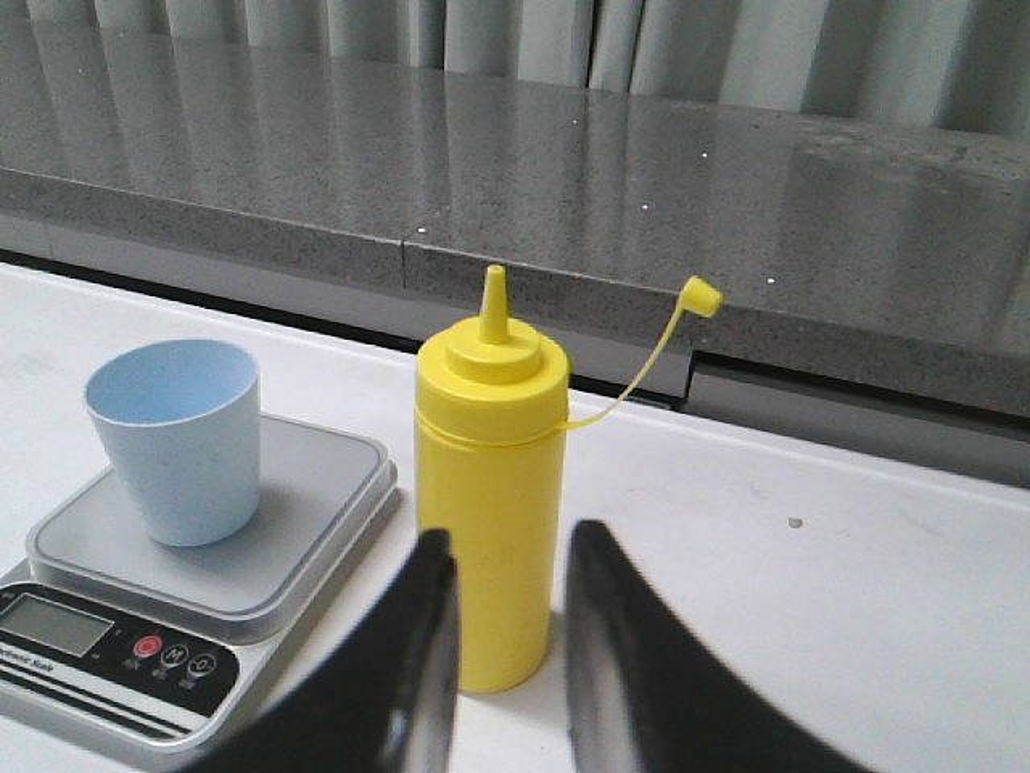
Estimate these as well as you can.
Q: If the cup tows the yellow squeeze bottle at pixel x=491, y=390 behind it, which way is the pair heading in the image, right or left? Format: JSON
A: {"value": "left"}
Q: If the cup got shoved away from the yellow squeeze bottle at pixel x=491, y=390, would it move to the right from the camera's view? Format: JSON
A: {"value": "no"}
